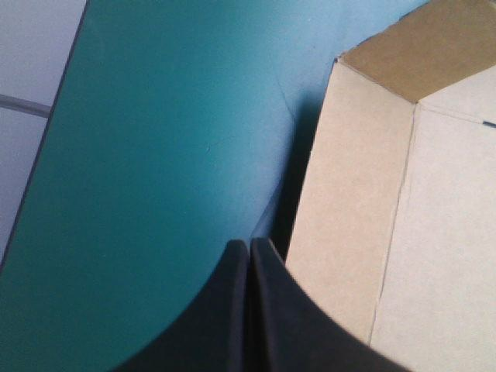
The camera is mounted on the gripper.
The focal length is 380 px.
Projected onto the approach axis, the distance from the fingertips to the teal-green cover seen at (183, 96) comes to 195 mm.
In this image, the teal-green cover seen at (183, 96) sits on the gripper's left.
